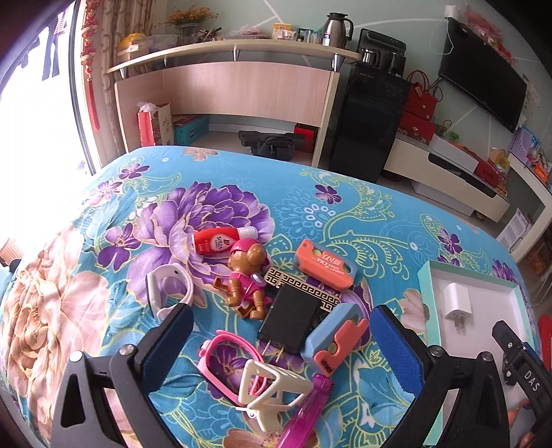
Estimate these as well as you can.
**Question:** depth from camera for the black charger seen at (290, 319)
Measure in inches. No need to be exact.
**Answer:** Its depth is about 7 inches.

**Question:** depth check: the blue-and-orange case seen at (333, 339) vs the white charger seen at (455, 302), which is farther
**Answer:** I think the white charger.

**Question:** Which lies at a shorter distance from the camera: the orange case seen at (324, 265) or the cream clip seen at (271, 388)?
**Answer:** The cream clip is in front.

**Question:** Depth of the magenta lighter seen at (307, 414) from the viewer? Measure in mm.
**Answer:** Approximately 128 millimetres.

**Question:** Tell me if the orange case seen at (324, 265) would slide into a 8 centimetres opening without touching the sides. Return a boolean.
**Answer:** true

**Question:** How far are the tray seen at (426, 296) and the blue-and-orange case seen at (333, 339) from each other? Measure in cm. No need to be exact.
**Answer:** Just about 14 centimetres.

